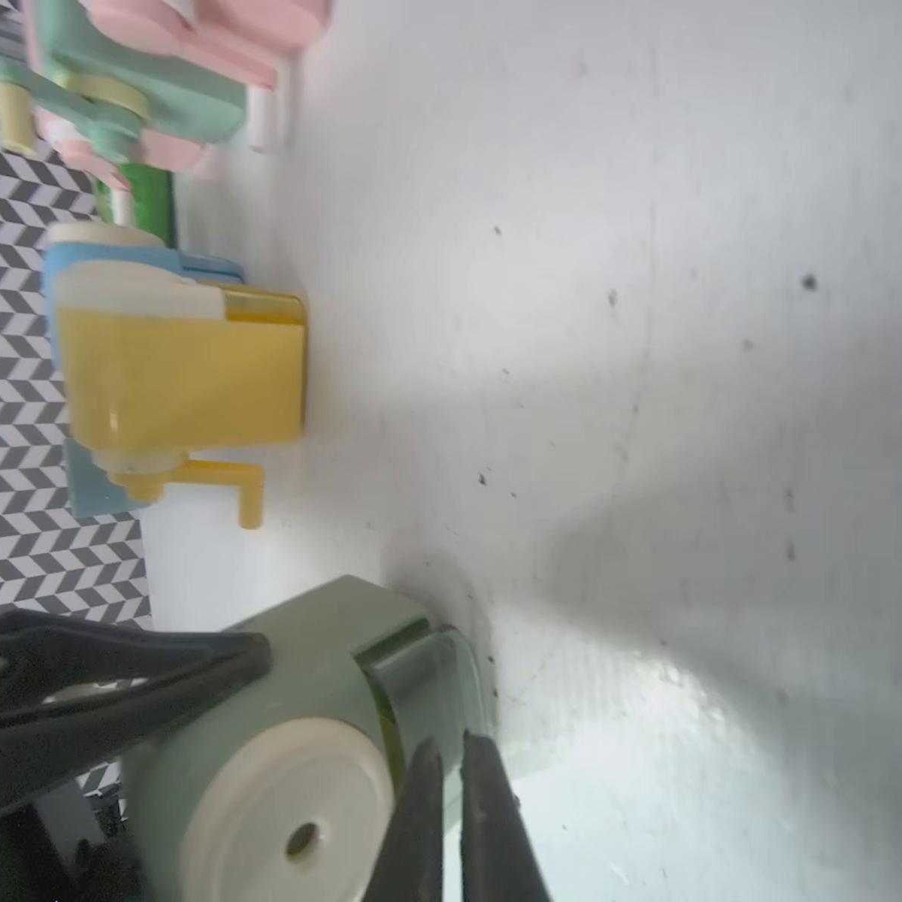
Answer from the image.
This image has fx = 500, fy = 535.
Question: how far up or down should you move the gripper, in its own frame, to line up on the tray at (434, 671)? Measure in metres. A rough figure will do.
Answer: The gripper should go 0.02 m down.

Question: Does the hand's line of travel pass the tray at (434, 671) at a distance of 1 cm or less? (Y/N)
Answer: N.

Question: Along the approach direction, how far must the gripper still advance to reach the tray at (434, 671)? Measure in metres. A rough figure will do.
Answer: That'd be 0.04 m.

